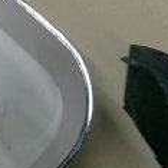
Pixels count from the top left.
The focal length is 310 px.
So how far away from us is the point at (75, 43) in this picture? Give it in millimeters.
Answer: 128 mm
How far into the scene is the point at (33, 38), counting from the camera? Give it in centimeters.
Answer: 12.5 cm
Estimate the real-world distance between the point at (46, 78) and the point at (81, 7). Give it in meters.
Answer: 0.035 m
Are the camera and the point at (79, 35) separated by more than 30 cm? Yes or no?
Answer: no
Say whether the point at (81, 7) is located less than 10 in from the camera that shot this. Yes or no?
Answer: yes
